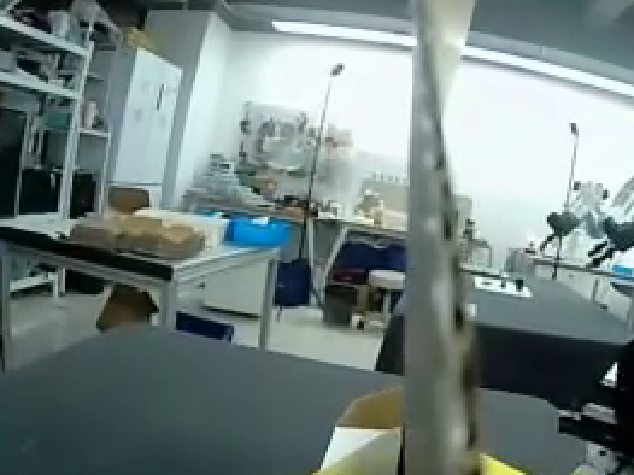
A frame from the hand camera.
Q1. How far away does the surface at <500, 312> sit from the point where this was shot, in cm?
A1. 127.0 cm

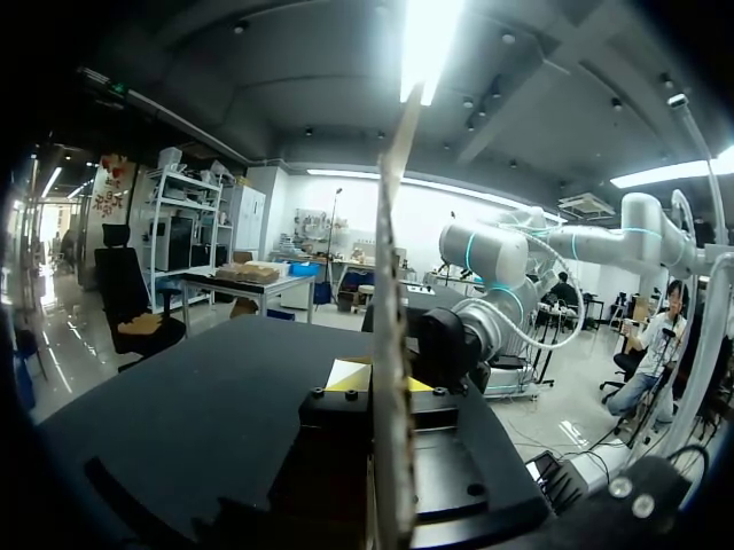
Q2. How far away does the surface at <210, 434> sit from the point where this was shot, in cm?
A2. 22.0 cm

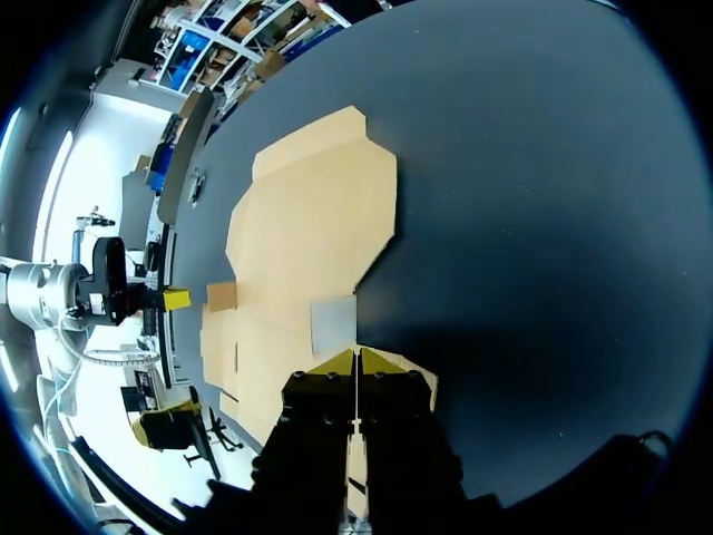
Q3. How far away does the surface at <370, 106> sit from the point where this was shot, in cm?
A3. 19.0 cm

